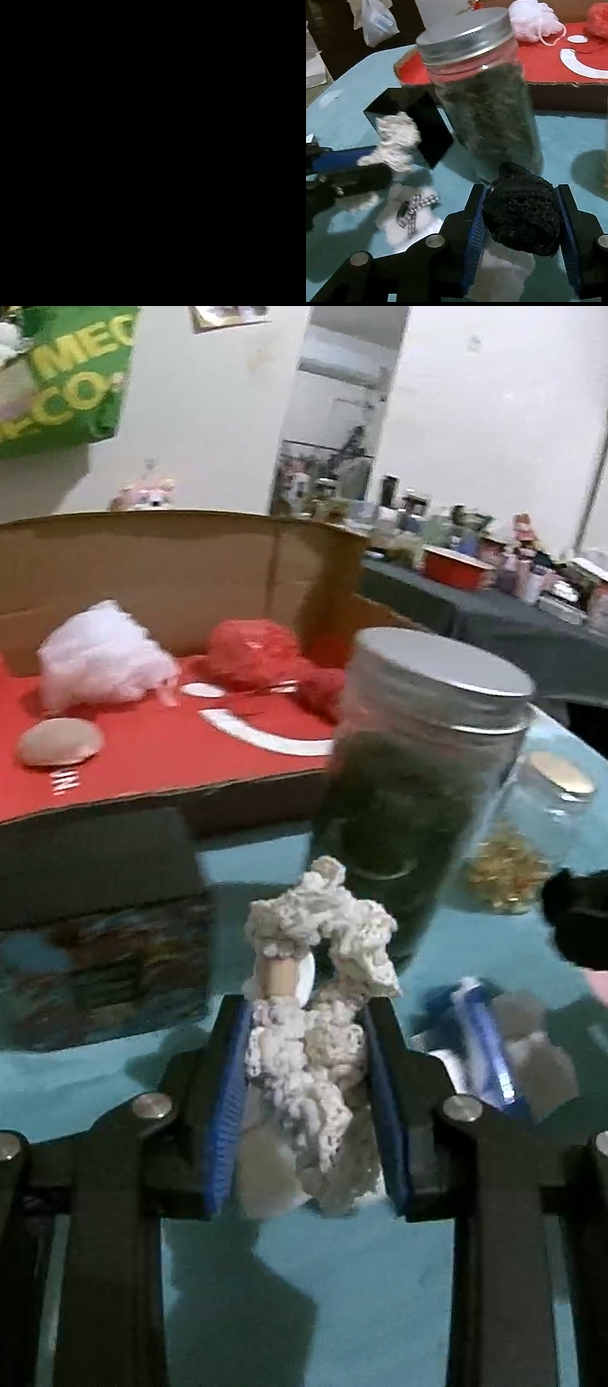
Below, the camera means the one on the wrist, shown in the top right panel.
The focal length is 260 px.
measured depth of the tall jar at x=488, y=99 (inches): 5.5
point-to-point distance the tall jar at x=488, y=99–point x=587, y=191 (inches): 4.0
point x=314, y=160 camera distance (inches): 7.2
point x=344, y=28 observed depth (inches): 48.6
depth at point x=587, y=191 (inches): 6.6
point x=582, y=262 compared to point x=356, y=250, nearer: point x=582, y=262
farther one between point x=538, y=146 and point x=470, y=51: point x=538, y=146
